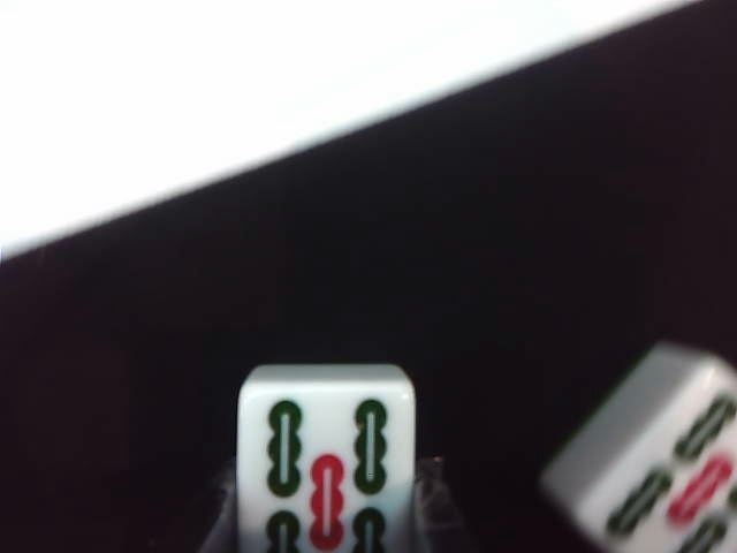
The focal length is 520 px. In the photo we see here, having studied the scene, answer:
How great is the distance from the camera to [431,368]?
120mm

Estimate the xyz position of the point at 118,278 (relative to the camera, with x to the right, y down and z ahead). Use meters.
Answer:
(-0.056, 0.000, 0.114)

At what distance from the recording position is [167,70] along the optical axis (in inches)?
4.61

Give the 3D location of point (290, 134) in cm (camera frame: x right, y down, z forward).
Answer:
(-2.0, -3.3, 11.9)

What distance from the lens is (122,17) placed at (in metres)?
0.116

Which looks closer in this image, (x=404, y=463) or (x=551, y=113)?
(x=404, y=463)

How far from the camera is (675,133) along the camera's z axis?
0.410 ft

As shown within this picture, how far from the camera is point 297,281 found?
0.117 m

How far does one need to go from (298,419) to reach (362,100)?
73 mm

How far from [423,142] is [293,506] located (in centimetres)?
8.0

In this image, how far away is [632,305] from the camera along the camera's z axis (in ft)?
0.407

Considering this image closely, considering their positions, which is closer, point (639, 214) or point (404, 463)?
point (404, 463)

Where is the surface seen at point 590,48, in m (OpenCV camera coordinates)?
(0.050, -0.054, 0.124)

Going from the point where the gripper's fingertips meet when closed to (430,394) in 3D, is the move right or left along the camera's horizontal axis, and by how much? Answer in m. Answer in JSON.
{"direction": "right", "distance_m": 0.021}

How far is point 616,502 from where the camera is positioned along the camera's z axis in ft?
0.335

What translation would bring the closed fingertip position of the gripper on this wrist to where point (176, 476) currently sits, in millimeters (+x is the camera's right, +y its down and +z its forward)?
(-35, 6, 20)

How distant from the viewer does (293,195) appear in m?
0.117

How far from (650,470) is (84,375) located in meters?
0.118

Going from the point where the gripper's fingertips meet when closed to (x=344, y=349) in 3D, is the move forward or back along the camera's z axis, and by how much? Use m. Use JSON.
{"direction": "forward", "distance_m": 0.023}

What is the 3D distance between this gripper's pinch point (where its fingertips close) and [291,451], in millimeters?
10

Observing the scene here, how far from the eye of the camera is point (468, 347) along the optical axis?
12.1 cm

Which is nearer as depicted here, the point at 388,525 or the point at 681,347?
the point at 388,525

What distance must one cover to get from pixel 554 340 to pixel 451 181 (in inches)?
1.74

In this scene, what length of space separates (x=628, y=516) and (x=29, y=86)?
0.503 feet
